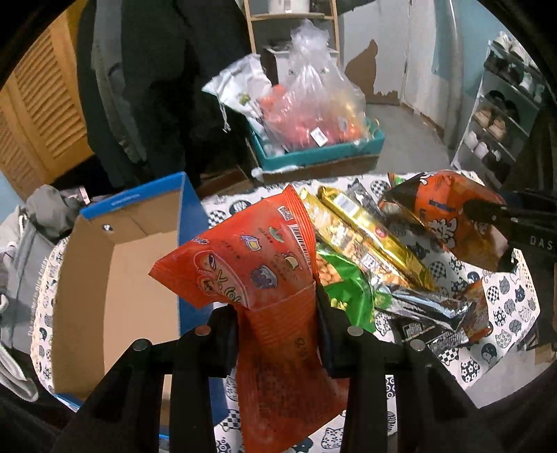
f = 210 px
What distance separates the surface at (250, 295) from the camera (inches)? 3.5
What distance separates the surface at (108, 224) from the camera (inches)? 11.6
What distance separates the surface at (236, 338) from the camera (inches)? 3.4
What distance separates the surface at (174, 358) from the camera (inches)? 2.4
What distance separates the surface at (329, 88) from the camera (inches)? 15.7
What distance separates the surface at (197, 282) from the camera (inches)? 3.6
